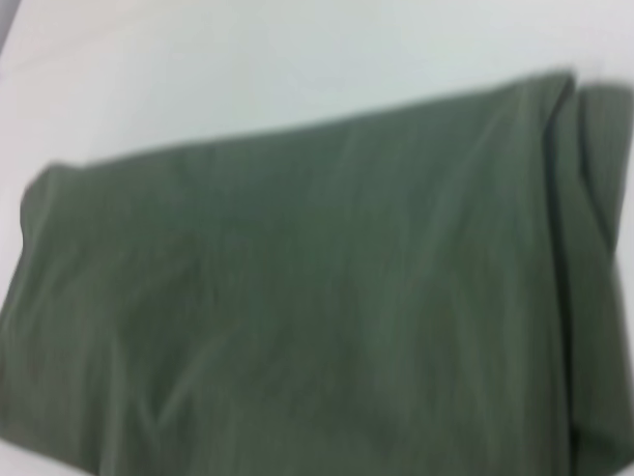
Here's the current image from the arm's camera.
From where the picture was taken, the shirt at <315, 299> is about 351 mm away.
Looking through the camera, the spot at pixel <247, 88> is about 476 mm away.
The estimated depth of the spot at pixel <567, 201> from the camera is 272 mm.
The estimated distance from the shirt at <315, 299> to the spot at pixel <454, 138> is 115 mm.
